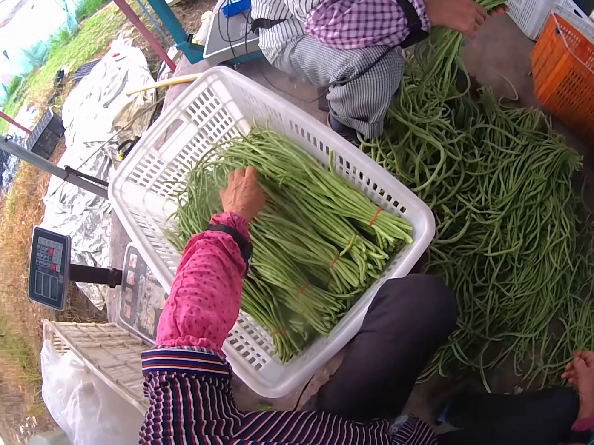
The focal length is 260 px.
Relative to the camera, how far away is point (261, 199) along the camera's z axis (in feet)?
1.63

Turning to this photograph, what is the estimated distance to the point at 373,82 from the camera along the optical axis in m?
0.41

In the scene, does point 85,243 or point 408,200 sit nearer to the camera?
point 408,200

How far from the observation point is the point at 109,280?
0.73 metres

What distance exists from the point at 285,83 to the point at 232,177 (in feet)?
1.85

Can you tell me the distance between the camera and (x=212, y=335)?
28.0cm

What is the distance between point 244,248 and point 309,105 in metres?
0.59

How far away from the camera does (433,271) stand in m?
0.62

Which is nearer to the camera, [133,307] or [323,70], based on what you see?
[323,70]

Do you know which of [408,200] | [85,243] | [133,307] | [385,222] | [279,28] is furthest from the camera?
[85,243]

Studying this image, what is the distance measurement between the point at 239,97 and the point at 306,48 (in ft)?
0.72

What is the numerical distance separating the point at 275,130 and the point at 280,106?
128mm

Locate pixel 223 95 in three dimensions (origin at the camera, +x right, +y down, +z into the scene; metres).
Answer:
(-0.197, -0.335, 0.618)

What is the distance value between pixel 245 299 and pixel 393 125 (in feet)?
1.93

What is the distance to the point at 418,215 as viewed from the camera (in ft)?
1.32

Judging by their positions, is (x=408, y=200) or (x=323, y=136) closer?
(x=408, y=200)

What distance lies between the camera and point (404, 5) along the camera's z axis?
312 millimetres

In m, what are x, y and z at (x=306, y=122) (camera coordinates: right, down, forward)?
(0.018, -0.187, 0.465)

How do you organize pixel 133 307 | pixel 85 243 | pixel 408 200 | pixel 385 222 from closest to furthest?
pixel 408 200
pixel 385 222
pixel 133 307
pixel 85 243

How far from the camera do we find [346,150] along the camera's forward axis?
440mm

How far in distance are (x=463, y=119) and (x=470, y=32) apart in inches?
15.97

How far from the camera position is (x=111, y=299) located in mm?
851

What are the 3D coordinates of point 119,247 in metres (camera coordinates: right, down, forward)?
(-0.706, 0.107, 0.871)
